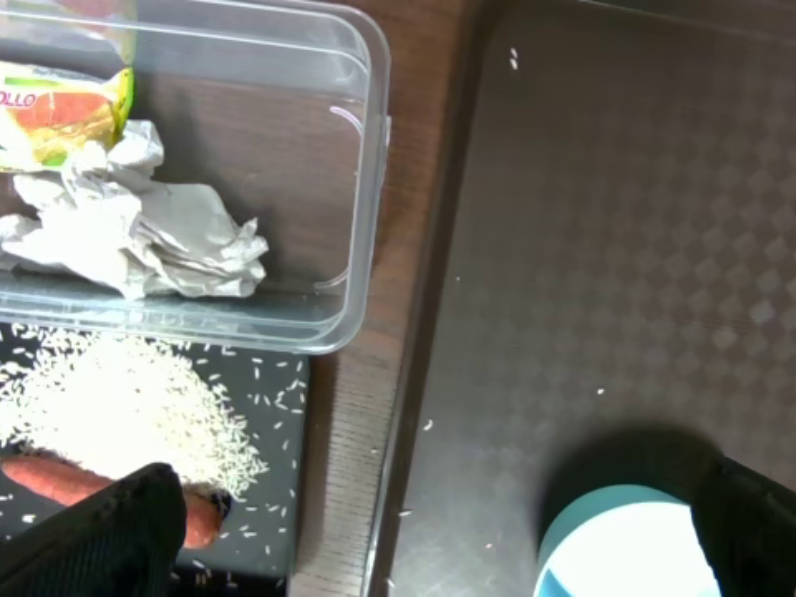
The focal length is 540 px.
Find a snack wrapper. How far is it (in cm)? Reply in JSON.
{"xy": [4, 115], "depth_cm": 27.7}
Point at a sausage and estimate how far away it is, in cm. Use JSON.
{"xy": [48, 475], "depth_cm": 31.0}
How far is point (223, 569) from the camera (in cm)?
31.8
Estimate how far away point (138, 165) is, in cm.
26.4
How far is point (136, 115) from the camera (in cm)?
29.7
